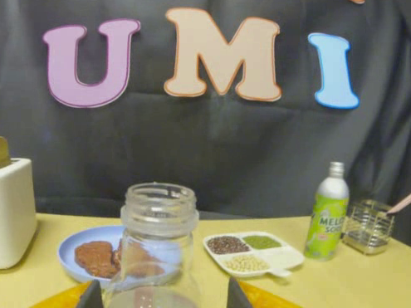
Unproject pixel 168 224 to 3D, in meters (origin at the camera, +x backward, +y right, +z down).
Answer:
(-0.115, -0.016, 0.035)

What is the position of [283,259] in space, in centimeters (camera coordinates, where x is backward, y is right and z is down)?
(-40.3, 13.3, 19.4)

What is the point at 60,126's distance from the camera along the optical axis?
0.724m

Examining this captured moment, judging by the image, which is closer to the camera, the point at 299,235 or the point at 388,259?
the point at 388,259

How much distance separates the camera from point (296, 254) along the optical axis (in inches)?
16.62

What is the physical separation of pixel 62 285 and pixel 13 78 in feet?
2.533

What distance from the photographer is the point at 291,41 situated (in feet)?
2.597

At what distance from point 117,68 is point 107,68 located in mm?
31

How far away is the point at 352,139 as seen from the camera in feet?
2.590

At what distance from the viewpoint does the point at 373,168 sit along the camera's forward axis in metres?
0.804

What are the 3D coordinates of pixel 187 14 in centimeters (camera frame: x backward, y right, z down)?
(-74.6, -4.0, -50.2)

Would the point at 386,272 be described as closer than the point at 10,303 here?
No

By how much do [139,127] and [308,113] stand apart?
0.510 metres

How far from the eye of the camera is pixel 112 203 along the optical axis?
0.754m

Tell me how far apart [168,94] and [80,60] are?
30.1 cm

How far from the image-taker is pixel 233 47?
2.505ft

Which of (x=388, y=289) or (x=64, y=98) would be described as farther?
(x=64, y=98)

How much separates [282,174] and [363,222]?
1.138 feet

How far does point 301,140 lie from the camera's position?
2.600 feet

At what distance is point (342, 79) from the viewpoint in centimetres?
80.5

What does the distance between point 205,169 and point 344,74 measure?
0.605m

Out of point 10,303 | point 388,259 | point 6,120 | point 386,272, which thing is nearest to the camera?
point 10,303

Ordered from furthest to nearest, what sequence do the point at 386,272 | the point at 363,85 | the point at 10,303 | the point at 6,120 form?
the point at 363,85
the point at 6,120
the point at 386,272
the point at 10,303
